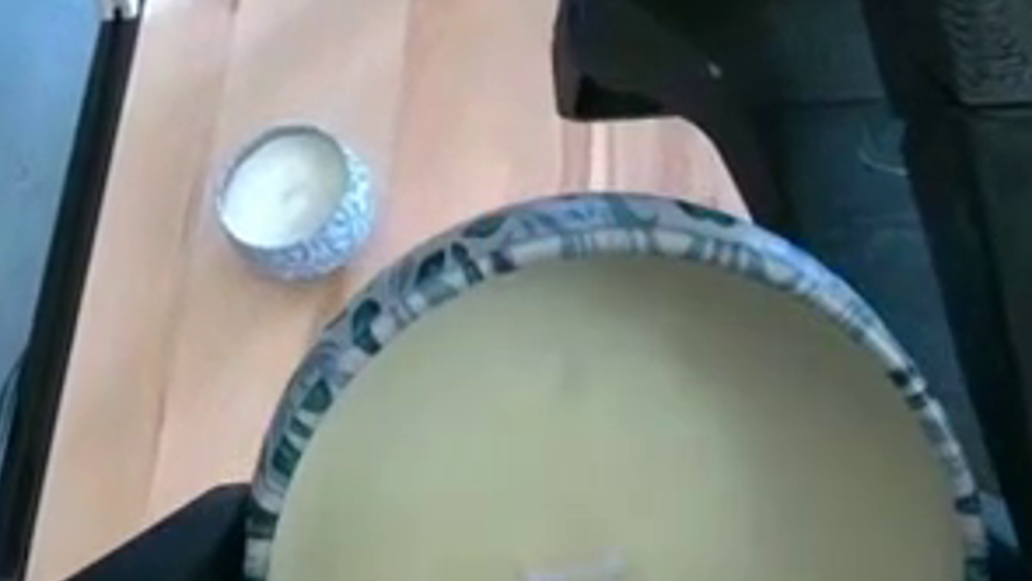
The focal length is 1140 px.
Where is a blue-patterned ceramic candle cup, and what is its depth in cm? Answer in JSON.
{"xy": [613, 530], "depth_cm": 9.4}
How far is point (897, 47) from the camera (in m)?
0.08
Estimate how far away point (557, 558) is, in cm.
9.5
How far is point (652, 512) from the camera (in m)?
0.09
